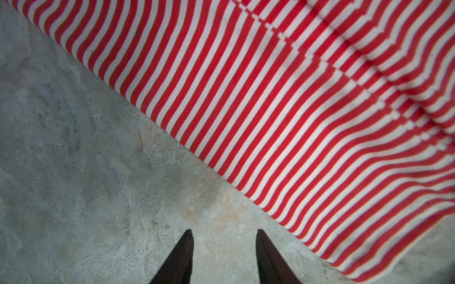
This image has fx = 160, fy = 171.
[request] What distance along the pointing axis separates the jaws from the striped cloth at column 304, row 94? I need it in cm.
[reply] Close to 5.2 centimetres.
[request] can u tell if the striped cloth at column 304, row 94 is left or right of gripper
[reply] My answer: right.
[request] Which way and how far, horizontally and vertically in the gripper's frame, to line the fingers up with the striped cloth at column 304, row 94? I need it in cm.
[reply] Shift 5.7 centimetres to the right and 6.8 centimetres up.
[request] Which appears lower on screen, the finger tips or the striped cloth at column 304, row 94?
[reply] In the shot, the finger tips appear lower than the striped cloth at column 304, row 94.
